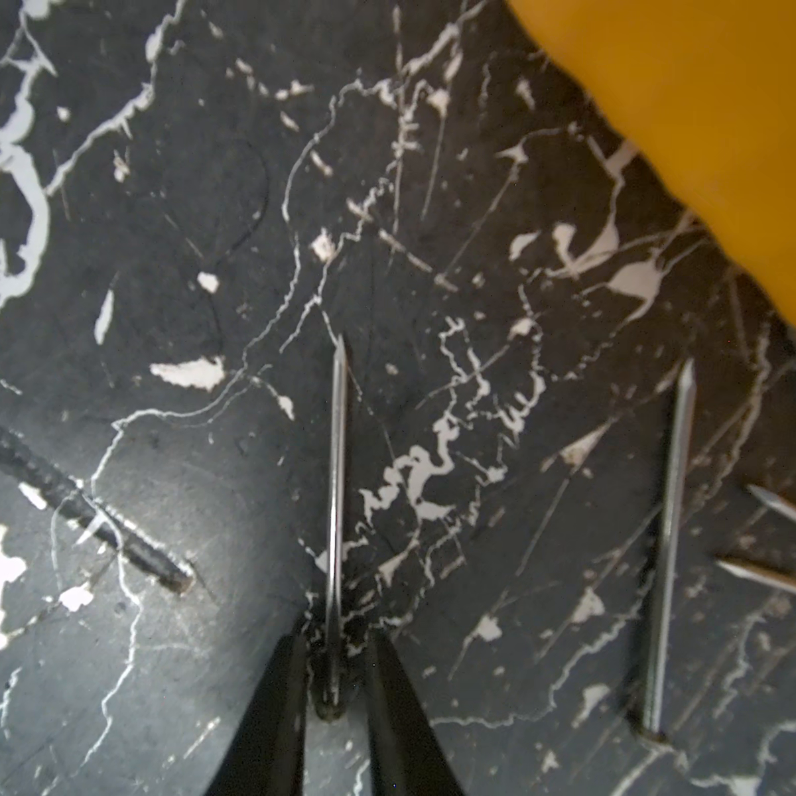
The short grey metal rod at x=775, y=501 is located 4 inches from the end effector's fingertips.
